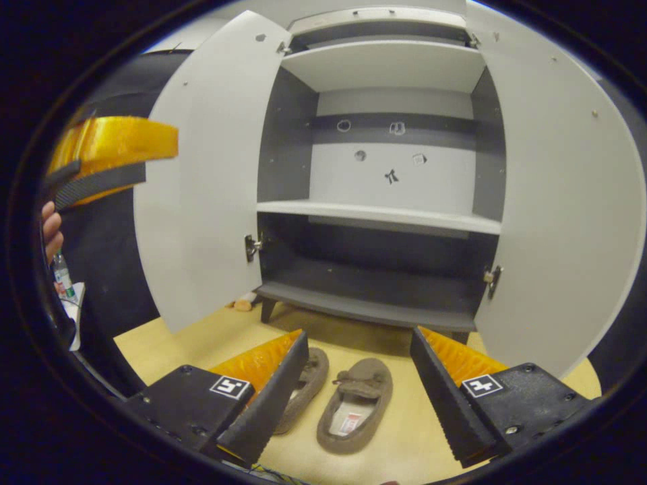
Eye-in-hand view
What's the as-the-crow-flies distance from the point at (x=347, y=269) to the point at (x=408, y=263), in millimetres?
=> 180mm
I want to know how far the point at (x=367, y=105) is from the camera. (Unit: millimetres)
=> 537mm
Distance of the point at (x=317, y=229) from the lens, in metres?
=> 0.687m
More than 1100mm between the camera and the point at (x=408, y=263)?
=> no
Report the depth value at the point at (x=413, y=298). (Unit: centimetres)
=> 41.2cm
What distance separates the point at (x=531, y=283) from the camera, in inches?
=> 6.1in
